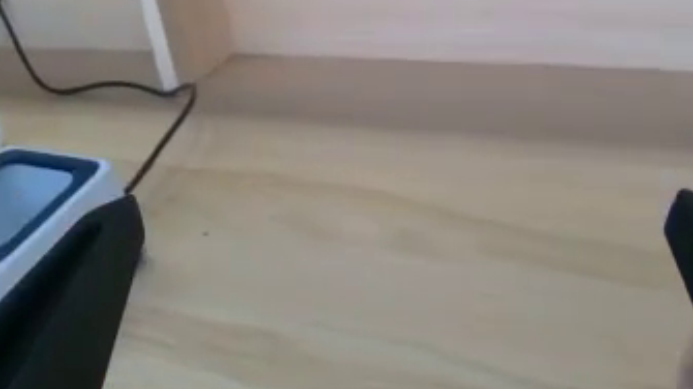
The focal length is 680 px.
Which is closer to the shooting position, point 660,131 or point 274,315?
point 274,315

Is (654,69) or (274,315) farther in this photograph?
(654,69)

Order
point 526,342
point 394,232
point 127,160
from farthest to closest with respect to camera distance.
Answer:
point 127,160 → point 394,232 → point 526,342

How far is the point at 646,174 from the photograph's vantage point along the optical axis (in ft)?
1.414

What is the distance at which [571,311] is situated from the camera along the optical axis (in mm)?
337

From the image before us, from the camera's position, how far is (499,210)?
41.7 cm

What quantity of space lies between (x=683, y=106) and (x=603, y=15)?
0.102 m

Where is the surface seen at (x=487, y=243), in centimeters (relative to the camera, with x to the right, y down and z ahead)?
(8.2, 2.9, 39.0)

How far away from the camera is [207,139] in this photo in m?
0.550

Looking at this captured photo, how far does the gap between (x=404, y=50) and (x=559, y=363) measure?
39.0 centimetres

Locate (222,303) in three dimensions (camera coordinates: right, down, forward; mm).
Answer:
(-68, 61, 372)

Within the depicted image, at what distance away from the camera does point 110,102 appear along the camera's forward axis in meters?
0.644

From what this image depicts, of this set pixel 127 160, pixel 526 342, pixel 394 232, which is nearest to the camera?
pixel 526 342

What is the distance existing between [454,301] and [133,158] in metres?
0.298

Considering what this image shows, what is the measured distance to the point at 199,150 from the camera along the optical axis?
0.534 metres

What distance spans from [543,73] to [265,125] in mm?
237

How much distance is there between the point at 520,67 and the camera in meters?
0.590

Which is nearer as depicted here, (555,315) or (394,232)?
(555,315)

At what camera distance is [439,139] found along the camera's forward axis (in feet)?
1.648

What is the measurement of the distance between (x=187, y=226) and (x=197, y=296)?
0.252 feet

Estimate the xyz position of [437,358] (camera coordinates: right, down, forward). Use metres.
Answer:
(0.044, 0.079, 0.320)

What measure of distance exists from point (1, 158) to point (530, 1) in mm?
413

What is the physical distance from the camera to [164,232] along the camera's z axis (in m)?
0.443
